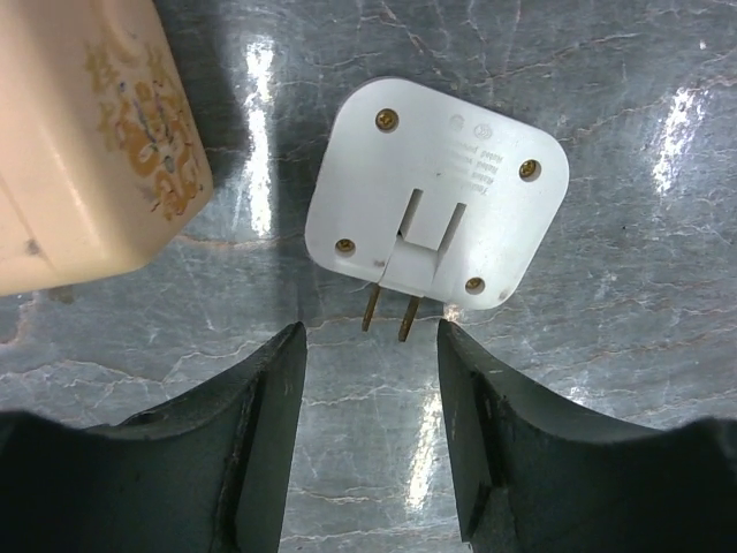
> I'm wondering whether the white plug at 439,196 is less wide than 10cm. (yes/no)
Yes.
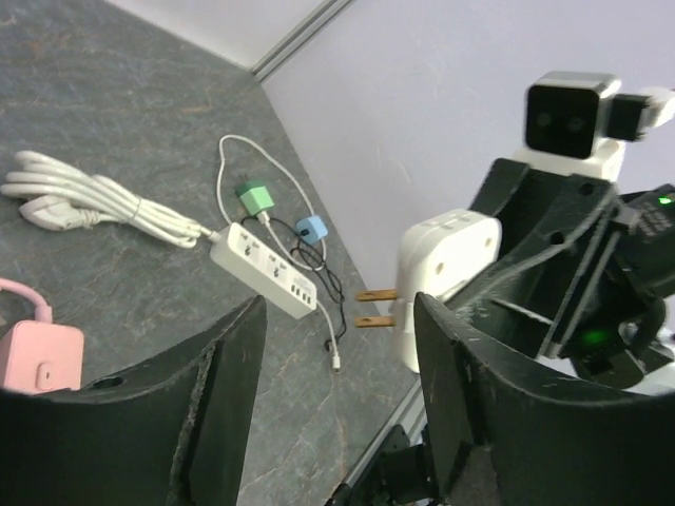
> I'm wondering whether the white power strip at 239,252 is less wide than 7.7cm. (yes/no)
Yes.
